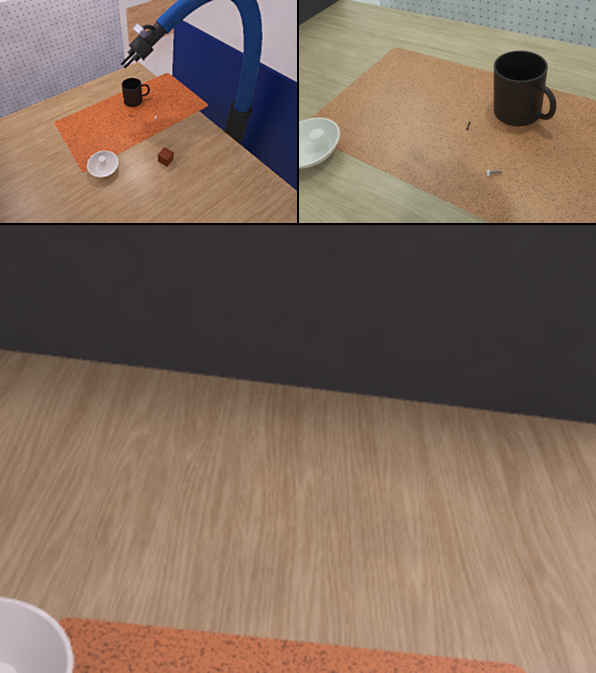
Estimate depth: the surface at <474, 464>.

around 689 millimetres

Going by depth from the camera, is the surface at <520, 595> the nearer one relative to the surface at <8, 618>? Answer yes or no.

no

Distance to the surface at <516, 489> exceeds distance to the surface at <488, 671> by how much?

around 175 millimetres

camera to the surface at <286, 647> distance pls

around 488 millimetres

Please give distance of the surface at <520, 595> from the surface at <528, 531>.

around 80 millimetres

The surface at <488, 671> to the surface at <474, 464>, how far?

around 241 millimetres

